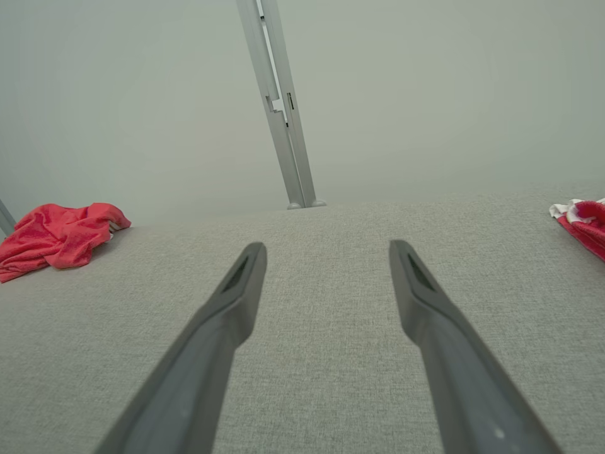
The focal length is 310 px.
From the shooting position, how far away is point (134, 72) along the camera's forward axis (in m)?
0.73

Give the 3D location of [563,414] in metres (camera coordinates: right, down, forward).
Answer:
(0.148, 0.107, 0.163)

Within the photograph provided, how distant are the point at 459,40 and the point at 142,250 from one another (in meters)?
0.67

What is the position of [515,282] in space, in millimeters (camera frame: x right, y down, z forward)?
(179, 47, 250)

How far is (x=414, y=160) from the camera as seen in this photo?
698mm

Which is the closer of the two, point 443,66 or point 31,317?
point 31,317

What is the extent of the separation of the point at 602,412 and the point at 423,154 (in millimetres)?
601

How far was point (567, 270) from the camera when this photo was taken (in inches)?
9.82

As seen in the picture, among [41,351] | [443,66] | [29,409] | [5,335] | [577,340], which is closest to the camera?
[577,340]

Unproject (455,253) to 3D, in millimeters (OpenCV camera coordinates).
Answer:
(150, 26, 298)

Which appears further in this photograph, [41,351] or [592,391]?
[41,351]

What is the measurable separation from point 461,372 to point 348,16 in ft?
2.25

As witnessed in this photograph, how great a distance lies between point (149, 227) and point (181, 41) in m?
0.42

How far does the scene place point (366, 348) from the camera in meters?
0.23

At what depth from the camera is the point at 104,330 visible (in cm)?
31.1

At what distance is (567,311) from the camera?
0.22 metres

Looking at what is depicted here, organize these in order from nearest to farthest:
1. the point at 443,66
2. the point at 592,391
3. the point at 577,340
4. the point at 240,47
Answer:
the point at 592,391 → the point at 577,340 → the point at 443,66 → the point at 240,47

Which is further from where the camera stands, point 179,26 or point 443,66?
point 179,26

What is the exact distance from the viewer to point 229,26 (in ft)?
2.10

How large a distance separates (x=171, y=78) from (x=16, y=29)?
40.9cm

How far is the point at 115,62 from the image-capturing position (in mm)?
724

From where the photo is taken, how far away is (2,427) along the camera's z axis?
0.24 meters

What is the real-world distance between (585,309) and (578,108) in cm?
58.5
